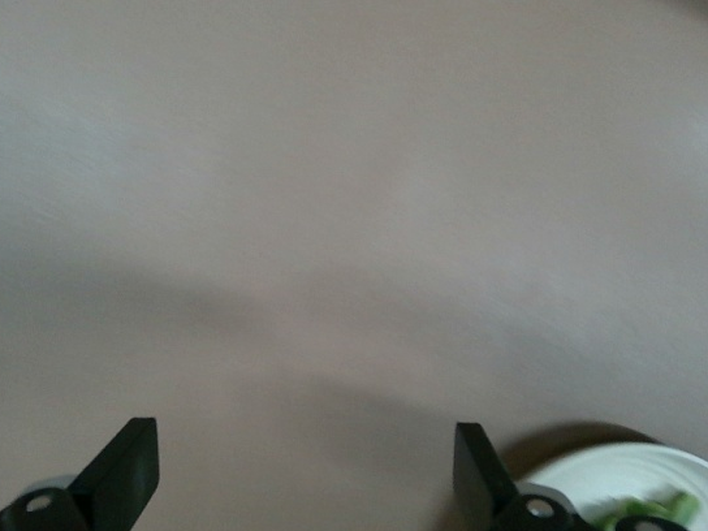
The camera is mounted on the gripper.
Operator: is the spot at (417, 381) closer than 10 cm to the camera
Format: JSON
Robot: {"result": false}
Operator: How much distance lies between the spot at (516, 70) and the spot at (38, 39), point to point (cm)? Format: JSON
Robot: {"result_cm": 26.1}
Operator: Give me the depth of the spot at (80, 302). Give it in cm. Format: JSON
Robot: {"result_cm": 26.9}
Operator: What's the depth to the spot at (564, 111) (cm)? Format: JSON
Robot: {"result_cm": 29.3}
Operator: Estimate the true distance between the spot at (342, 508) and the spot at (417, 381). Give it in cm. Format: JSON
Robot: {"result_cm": 8.6}
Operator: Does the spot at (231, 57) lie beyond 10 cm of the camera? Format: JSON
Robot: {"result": true}
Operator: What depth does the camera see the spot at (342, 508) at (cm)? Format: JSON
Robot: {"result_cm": 29.5}
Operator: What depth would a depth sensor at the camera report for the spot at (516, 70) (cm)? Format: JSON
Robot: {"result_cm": 28.8}
